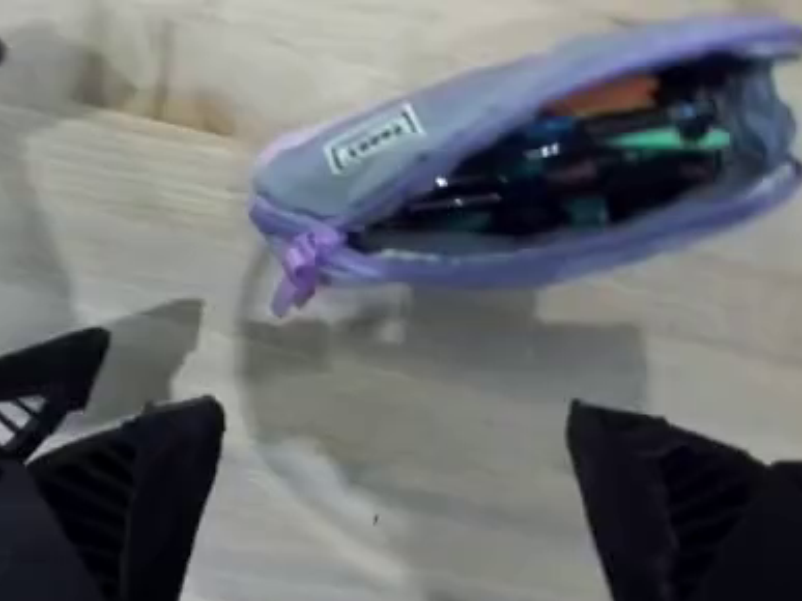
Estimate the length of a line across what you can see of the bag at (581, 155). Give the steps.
True size ≈ 21.4 cm
Edge pixels: (260, 230), (785, 109)
Apparent size = √((785 − 260)² + (230 − 109)²) = 539 px
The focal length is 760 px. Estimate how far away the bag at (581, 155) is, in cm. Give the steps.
Distance = focal length × true size / apparent size = 760 × 21.4 / 539 = 30.2 cm
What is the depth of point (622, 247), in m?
0.294
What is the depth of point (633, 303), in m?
0.367
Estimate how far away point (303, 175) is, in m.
0.302
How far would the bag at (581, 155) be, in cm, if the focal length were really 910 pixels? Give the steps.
Distance = focal length × true size / apparent size = 910 × 21.4 / 539 = 36.1 cm
